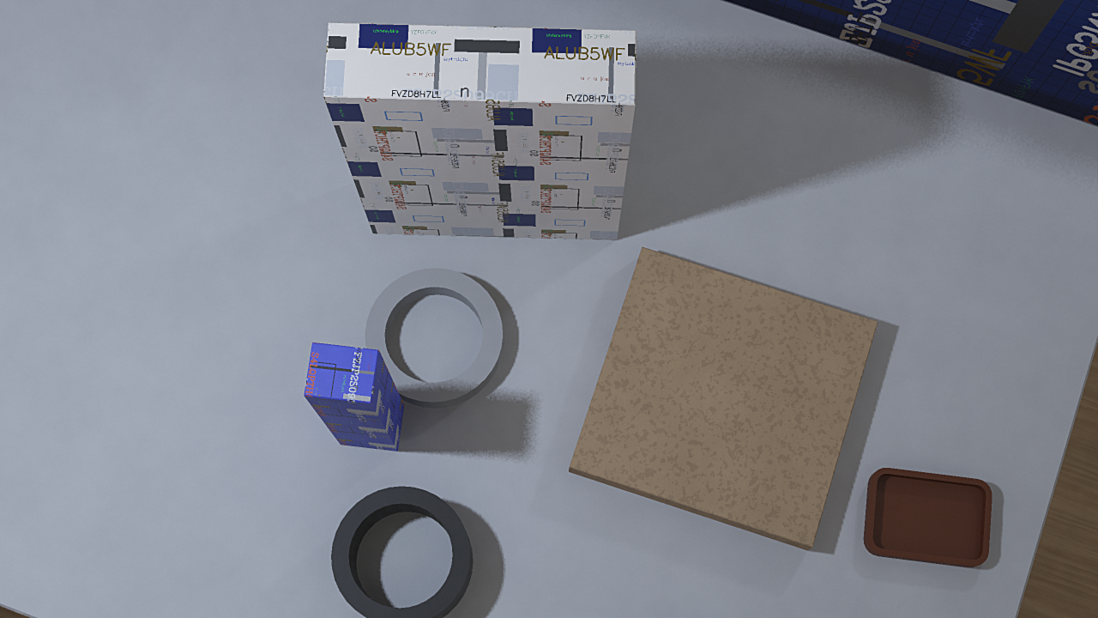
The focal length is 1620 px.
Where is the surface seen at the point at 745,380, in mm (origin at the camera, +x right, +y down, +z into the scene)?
(150, 55, 1244)

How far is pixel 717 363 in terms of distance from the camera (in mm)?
1247

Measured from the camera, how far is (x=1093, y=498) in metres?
1.962

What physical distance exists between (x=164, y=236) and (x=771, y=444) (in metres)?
0.508

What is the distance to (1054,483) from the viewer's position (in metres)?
1.250

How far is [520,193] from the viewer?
119.1cm

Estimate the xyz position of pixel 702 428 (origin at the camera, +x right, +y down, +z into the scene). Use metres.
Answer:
(0.116, 0.091, 1.234)

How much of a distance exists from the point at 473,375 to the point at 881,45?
0.495 meters

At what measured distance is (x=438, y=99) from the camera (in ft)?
3.335

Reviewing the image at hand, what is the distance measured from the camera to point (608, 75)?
1.020 metres

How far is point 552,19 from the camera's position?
1.346 m

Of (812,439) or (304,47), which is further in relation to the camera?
(304,47)

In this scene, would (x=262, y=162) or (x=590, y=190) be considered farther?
(x=262, y=162)

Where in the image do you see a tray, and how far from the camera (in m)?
(927,518), 1.240 m

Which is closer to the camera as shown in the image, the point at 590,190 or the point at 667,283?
the point at 590,190

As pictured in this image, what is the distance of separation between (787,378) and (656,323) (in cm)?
10.9

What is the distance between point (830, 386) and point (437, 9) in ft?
1.470

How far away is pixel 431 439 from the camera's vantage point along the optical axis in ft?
4.130
